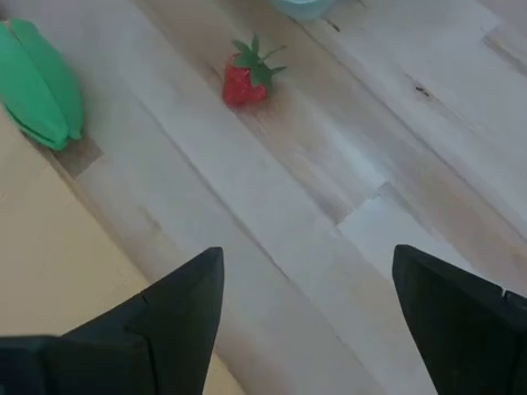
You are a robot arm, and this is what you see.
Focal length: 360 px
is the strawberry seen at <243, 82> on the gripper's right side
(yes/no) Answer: No
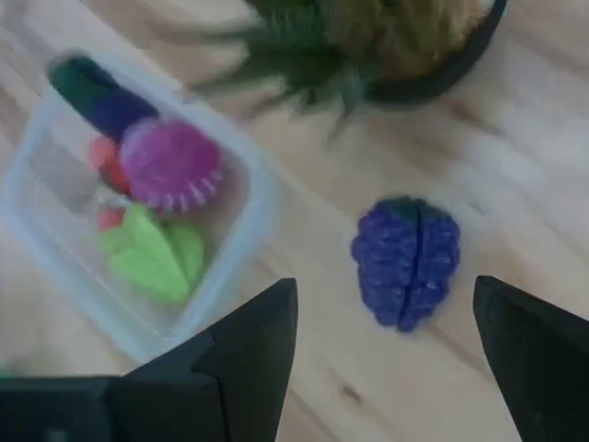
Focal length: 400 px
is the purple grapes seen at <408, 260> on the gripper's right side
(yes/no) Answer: Yes
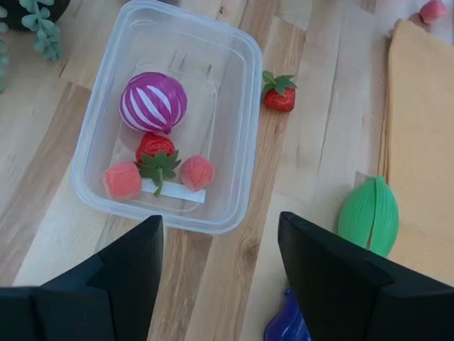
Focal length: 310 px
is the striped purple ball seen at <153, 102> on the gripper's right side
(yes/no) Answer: No
